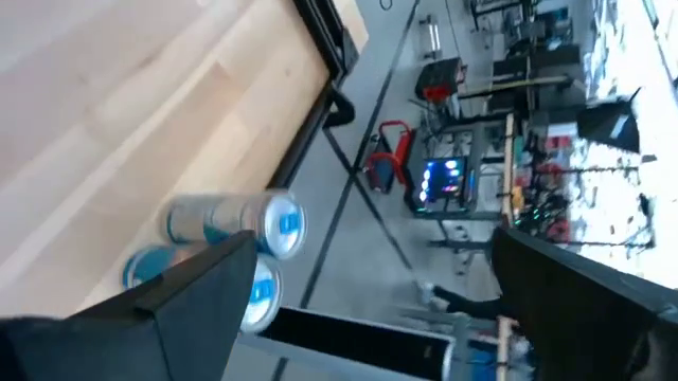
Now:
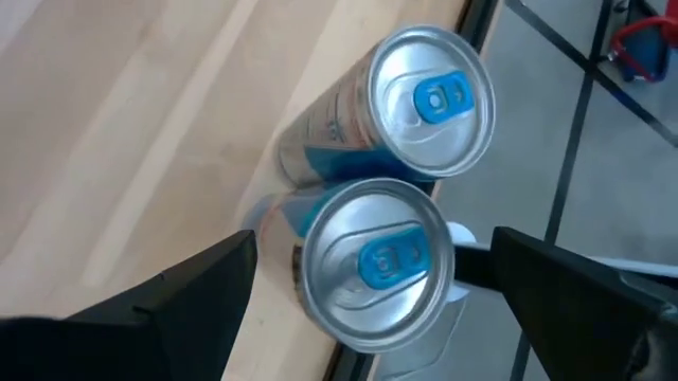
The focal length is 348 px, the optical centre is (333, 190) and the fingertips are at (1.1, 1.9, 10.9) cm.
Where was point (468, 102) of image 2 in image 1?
[298, 224]
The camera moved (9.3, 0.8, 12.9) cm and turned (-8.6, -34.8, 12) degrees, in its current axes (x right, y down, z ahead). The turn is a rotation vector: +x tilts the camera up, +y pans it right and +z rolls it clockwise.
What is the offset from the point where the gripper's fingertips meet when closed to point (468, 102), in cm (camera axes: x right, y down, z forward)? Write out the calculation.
In image 1: (298, 224)
Lens distortion: small
Without the rotation = (298, 224) rotated by (8.6, 34.8, -12) degrees = (528, 154)
Shift in x = 528 - 468 = 60 px
Pixels from centre = 528 - 333 = 195 px
Depth = (focal length * move right - pixels from centre * move ahead) / shift = (348 * 9.3 - 195 * 12.9) / 60 = (3236.4 - 2515.5) / 60 = 720.9 / 60 = 12.0 cm
Right of the camera = (x - centre x) * depth / focal length = (468 - 333) * 12.0 / 348 = 4.7 cm
Down from the camera = (y - centre y) * depth / focal length = (102 - 190) * 12.0 / 348 = -3.0 cm
Offset = (right, down, depth) - fingertips = (4.7, -3.0, 12.0) - (1.1, 1.9, 10.9) = (3.6, -4.9, 1.1) cm
Is that point where the fingertips would close? no
